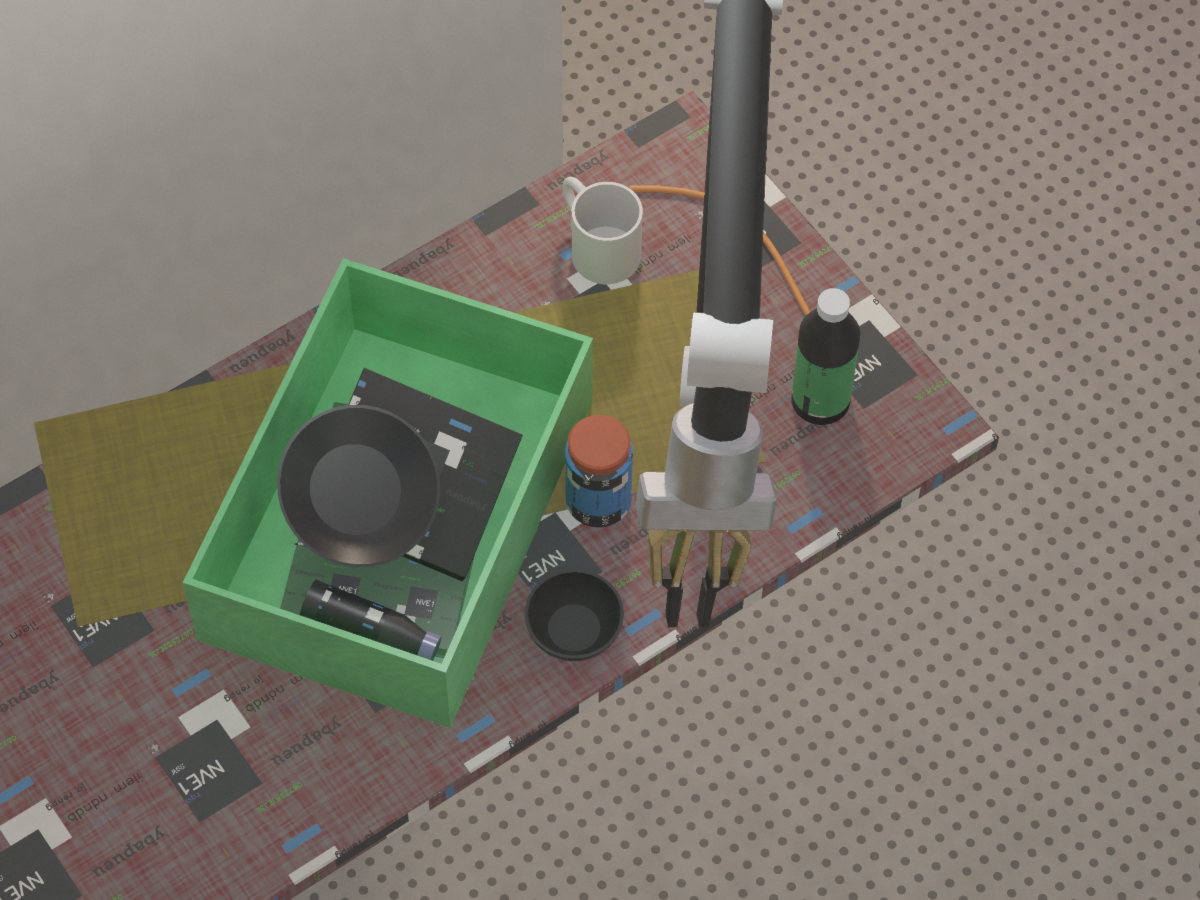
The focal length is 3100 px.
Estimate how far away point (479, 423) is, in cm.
295.9
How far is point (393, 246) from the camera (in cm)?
367.1
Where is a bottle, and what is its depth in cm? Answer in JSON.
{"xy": [826, 360], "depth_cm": 296.4}
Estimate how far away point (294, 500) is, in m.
2.893
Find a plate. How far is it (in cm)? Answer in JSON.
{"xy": [358, 486], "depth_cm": 292.1}
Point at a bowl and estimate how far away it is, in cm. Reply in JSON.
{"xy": [574, 615], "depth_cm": 295.9}
